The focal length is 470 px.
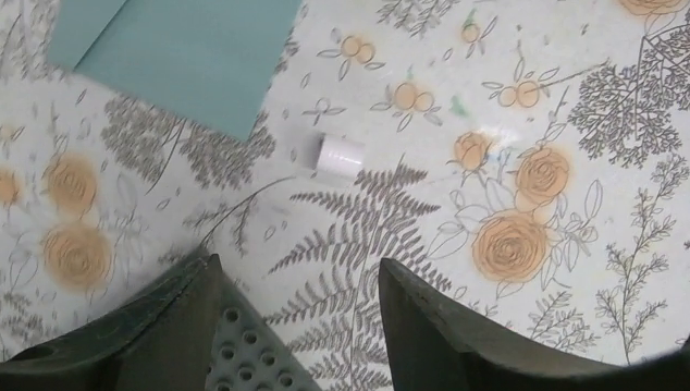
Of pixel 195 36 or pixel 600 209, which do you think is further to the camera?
pixel 600 209

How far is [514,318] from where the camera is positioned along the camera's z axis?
26.6cm

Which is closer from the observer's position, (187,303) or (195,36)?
(187,303)

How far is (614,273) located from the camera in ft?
0.866

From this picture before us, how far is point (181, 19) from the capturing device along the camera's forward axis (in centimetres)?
22.8

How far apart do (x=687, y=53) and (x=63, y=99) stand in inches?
12.33

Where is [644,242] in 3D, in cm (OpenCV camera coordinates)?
(15.8, 2.5, 26.1)

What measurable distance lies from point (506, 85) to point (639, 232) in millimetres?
107

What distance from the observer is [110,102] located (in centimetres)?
23.3

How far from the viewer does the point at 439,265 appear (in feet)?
0.847

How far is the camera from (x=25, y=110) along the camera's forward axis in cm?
23.1

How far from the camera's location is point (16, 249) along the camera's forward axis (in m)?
0.245

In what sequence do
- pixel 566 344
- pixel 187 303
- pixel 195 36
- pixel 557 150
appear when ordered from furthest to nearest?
1. pixel 566 344
2. pixel 557 150
3. pixel 195 36
4. pixel 187 303

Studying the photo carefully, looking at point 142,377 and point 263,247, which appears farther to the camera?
point 263,247

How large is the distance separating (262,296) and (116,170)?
0.342 feet

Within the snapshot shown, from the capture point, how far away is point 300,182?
0.246 metres

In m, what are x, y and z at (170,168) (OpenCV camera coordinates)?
(-0.093, -0.014, 0.241)

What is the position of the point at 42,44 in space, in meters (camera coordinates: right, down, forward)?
(-0.154, -0.078, 0.226)

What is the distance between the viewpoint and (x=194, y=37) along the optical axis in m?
0.229

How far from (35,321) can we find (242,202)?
0.143m

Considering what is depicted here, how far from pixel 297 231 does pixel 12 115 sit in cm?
16.3

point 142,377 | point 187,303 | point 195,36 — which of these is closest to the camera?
point 142,377

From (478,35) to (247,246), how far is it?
0.522ft
